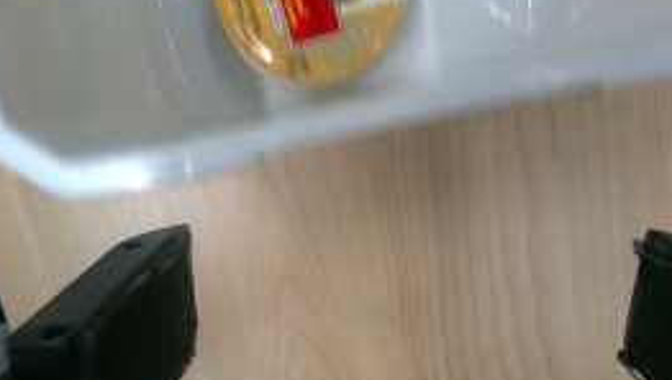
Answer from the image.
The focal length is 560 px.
Prompt: For this image, determine the depth of pixel (50, 204).
Response: 0.242 m

Prompt: From pixel (16, 3), how far is pixel (327, 281)?
Response: 0.169 m

Prompt: What's the depth to pixel (16, 3)?
Response: 0.230 m

